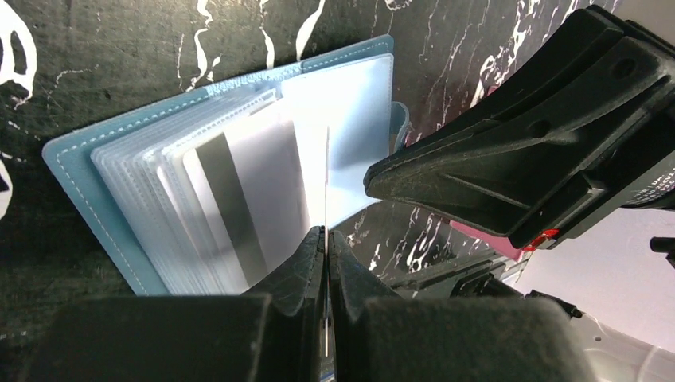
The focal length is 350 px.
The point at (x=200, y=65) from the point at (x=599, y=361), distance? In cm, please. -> 52.6 centimetres
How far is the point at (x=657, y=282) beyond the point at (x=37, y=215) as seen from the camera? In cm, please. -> 50.2 centimetres
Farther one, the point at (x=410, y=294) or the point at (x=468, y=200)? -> the point at (x=410, y=294)
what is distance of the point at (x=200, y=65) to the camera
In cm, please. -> 13.2 centimetres
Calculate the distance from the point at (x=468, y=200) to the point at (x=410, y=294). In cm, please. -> 23.2 centimetres
